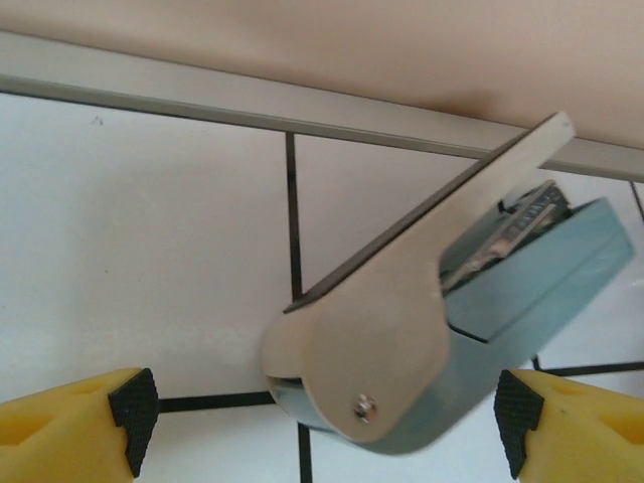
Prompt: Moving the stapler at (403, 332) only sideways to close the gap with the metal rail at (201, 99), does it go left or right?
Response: left

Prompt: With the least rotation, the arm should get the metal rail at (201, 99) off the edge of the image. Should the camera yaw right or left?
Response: right

